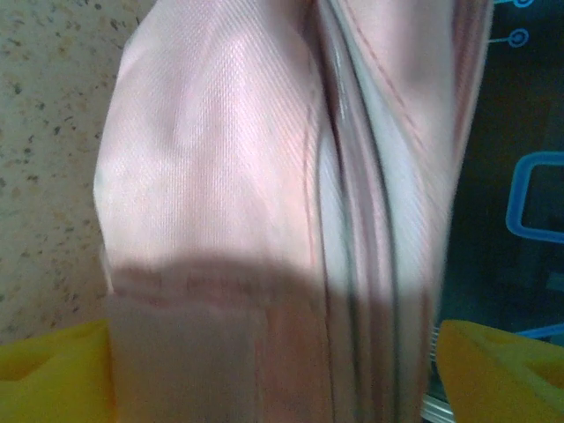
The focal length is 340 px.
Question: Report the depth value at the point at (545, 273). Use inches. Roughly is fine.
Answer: Approximately 19 in.

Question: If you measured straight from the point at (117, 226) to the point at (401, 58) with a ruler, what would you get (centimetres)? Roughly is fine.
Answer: approx 8 cm

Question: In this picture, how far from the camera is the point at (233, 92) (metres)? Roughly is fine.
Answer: Estimated at 0.08 m.

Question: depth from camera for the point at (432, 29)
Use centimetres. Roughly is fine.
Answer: 8 cm, roughly.

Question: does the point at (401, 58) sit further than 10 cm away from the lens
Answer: no

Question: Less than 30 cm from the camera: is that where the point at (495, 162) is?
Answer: no

